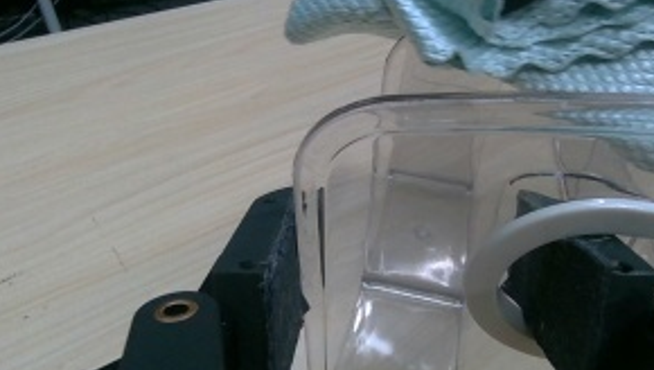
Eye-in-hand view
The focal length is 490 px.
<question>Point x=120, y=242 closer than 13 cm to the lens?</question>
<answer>no</answer>
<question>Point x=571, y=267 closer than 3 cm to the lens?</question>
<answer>no</answer>
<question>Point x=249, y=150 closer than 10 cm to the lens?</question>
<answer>no</answer>
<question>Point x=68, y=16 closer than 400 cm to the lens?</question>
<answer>yes</answer>
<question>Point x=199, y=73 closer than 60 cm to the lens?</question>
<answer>yes</answer>
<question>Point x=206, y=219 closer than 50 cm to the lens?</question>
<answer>yes</answer>
